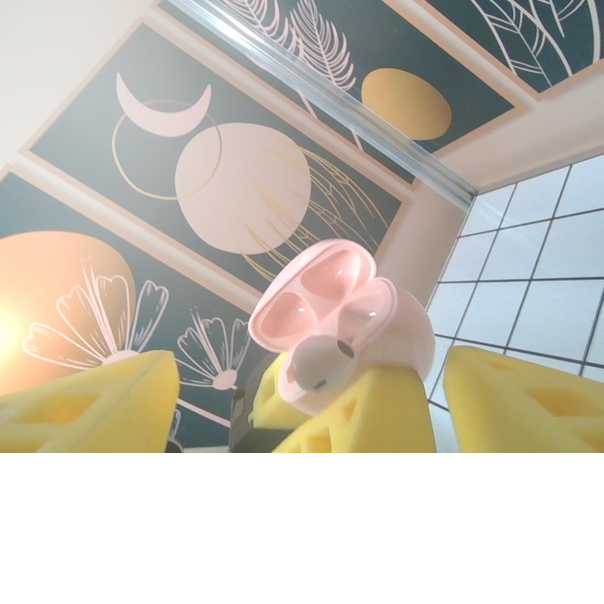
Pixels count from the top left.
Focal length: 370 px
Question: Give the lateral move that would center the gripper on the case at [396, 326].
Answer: 0.022 meters to the right

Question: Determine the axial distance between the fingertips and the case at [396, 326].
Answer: 0.005 meters

